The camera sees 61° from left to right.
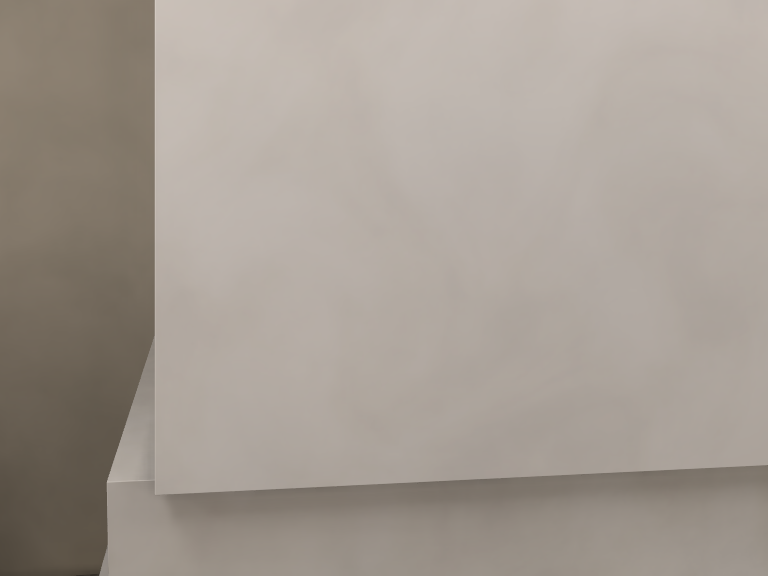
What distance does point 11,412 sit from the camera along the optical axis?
2.045m

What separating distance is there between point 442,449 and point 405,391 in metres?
0.135

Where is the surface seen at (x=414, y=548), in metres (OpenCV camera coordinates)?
(0.058, 0.495, 1.251)

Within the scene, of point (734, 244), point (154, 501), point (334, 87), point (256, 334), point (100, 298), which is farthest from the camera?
point (100, 298)

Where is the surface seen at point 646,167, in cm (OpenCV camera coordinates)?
(44.2, -20.3, 110.8)

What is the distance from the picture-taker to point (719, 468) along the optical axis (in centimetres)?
137.4

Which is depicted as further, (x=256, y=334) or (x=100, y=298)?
(x=100, y=298)

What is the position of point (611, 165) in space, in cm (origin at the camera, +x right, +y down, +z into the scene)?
(37.8, -20.3, 109.2)

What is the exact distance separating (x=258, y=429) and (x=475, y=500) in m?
0.458

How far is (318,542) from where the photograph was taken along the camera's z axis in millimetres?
1200

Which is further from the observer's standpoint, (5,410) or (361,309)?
(5,410)

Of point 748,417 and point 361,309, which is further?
point 748,417

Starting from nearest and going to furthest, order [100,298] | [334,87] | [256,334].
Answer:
[334,87] < [256,334] < [100,298]

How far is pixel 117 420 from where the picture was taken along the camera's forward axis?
212.7cm

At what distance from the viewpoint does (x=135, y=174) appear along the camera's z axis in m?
1.956

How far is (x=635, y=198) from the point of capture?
43.99 inches

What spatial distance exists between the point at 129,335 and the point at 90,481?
1.702 ft

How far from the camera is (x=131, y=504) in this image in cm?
110.1

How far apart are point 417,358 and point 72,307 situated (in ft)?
4.458

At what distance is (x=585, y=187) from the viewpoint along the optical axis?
109.1 centimetres

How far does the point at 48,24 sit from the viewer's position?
181.1 centimetres

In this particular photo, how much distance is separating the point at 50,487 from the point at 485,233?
5.883 feet

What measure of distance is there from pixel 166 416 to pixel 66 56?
1297mm
